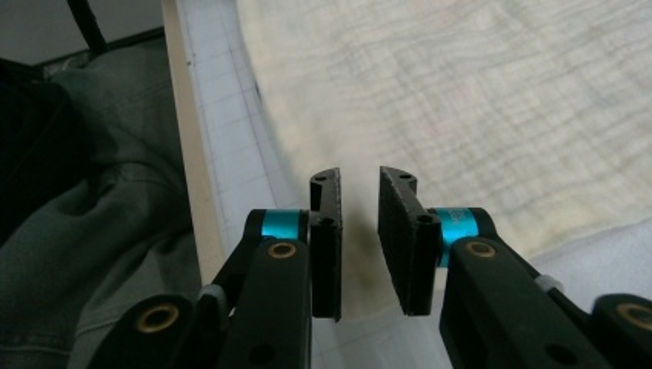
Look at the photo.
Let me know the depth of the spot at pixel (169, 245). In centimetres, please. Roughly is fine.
Roughly 25 cm from the viewpoint.
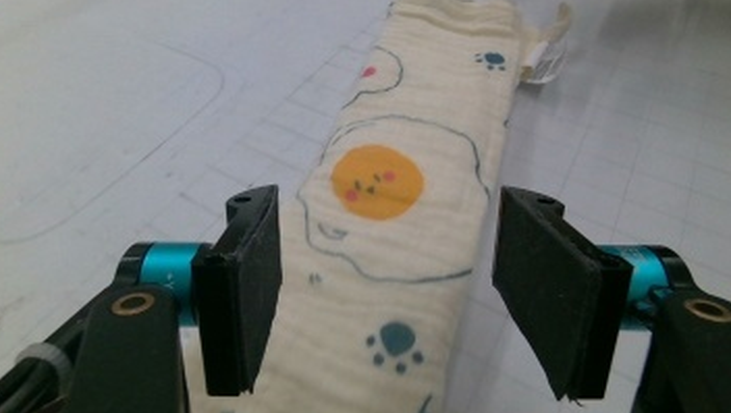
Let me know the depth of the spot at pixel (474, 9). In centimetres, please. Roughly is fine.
Roughly 25 cm from the viewpoint.
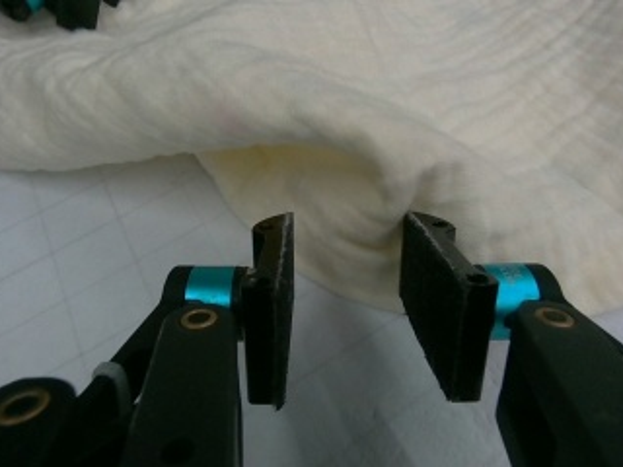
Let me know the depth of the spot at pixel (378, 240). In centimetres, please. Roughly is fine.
Roughly 11 cm from the viewpoint.
